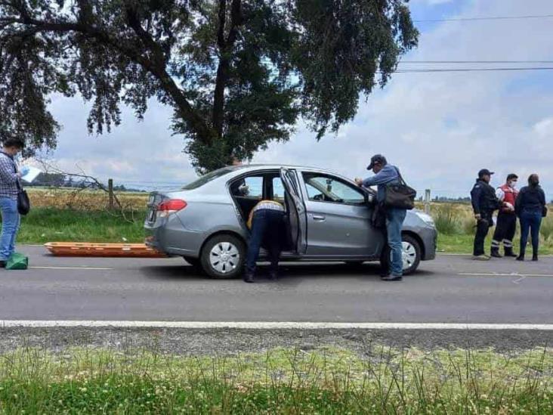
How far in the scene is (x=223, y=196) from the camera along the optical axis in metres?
8.17

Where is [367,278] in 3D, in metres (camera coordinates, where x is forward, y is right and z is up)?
(8.66, 1.37, -1.07)

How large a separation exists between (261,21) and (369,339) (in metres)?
14.8

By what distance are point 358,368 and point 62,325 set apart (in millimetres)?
2867

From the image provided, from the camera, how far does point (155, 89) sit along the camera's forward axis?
2061 cm

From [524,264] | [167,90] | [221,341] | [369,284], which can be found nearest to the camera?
[221,341]

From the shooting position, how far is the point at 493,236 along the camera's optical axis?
1258 cm

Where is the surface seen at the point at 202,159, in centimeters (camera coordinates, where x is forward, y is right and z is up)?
(1798, -233, 151)

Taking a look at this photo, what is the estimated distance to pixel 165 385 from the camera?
3.44m

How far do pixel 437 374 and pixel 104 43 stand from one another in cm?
1809

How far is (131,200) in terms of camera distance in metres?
17.2

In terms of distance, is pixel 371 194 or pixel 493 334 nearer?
pixel 493 334

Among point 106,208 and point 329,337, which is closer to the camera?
point 329,337

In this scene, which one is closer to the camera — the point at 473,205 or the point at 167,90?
the point at 473,205

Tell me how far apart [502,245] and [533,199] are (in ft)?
10.2

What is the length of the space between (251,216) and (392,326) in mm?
2999

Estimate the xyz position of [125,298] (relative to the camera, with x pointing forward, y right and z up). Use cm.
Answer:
(675, -178, -107)

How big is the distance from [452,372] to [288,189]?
4.27 meters

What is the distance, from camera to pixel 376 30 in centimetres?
1564

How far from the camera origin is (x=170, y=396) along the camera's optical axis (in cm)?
326

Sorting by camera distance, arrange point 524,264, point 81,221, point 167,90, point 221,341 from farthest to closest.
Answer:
point 167,90 → point 81,221 → point 524,264 → point 221,341

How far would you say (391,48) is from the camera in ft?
51.9

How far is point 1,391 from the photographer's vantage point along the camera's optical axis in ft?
10.8
